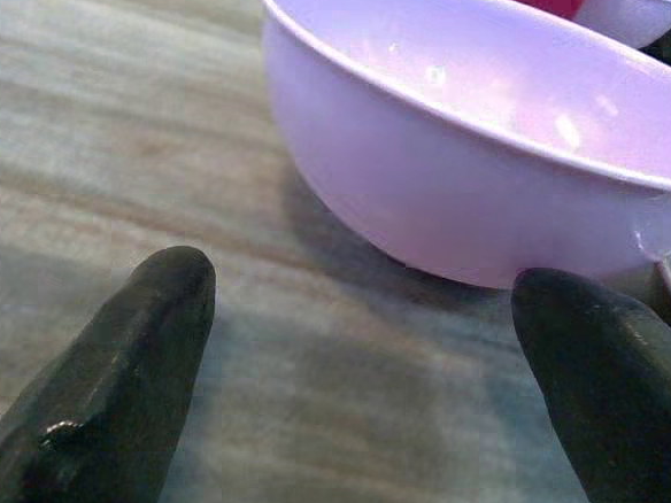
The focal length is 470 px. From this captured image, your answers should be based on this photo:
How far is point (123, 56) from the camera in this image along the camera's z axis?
0.199 meters

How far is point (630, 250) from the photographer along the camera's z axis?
0.092 metres

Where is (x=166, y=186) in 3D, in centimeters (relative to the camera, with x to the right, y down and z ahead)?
(-5.2, -2.0, 14.1)

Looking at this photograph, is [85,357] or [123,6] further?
[123,6]

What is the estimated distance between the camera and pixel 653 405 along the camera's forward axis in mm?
60

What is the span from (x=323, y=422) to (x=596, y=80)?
0.145 m

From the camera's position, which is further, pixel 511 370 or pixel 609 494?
pixel 511 370

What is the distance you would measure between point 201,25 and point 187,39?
2.5 cm

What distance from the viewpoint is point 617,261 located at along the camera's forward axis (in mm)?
95

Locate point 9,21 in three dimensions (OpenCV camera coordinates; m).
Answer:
(-0.142, -0.100, 0.198)

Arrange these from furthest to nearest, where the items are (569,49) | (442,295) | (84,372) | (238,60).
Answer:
(238,60) → (569,49) → (442,295) → (84,372)

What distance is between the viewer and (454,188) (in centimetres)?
8.4

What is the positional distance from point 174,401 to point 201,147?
106mm

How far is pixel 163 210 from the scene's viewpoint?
0.133 metres

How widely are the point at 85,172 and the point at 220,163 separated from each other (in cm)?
4.1

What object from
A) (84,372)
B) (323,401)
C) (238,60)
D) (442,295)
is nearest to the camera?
(84,372)

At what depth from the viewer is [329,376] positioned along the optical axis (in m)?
0.106

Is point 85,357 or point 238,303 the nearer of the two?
point 85,357

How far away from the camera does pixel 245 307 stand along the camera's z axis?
0.114 m

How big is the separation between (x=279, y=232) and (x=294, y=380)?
0.049 m

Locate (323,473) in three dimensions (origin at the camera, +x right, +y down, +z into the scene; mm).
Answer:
(-2, 43, 90)

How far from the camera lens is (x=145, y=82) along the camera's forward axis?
0.609ft

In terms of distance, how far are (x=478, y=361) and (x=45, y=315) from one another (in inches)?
4.04
